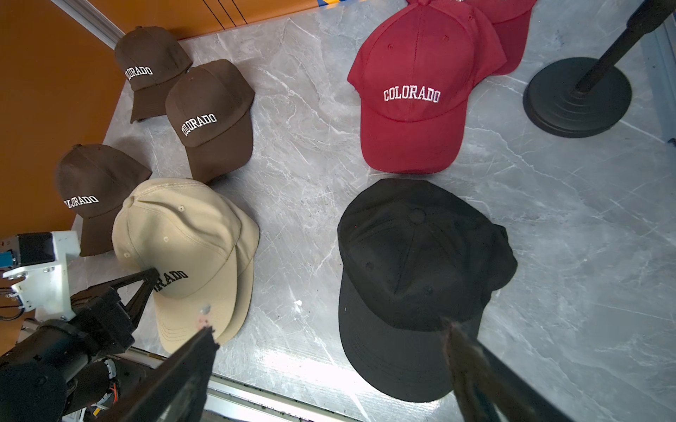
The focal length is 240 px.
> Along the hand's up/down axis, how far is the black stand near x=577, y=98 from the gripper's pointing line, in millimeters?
67 millimeters up.
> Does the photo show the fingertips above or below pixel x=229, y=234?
Below.
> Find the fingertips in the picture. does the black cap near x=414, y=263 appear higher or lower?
Higher.
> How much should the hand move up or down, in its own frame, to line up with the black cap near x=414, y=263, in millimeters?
72 millimeters down.
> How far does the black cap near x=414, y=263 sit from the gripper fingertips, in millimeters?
174 millimeters.
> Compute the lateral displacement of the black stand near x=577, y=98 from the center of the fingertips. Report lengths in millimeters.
332 millimeters to the right.
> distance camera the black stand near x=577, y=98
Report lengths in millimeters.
320 millimeters.
